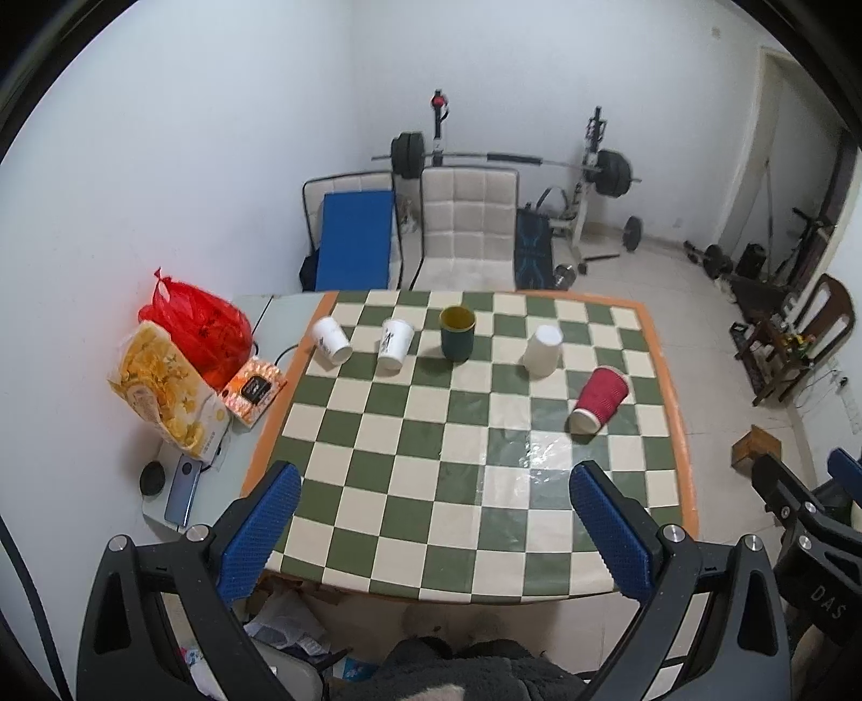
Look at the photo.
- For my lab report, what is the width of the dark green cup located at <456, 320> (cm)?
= 6.2
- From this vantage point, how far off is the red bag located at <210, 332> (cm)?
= 60.4
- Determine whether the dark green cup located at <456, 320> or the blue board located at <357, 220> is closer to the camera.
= dark green cup
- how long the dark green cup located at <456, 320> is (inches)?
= 4.4
